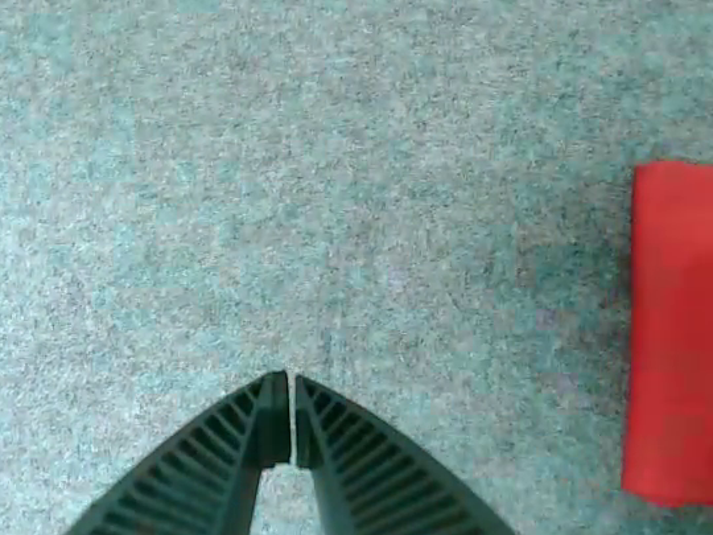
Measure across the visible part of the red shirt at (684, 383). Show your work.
Real size ≈ 15.0 cm
Endpoints: (684, 163), (684, 505)
Size in pixels = 505 - 163 = 342 px
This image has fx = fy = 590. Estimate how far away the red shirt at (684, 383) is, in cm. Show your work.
Depth = focal length · real size / size in pixels = 590 · 15.0 / 342 = 25.9 cm
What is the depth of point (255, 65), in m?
0.345
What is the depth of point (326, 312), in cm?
31.2
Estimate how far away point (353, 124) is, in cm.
32.6
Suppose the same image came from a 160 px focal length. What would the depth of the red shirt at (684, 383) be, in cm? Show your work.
Depth = focal length · real size / size in pixels = 160 · 15.0 / 342 = 7.0 cm
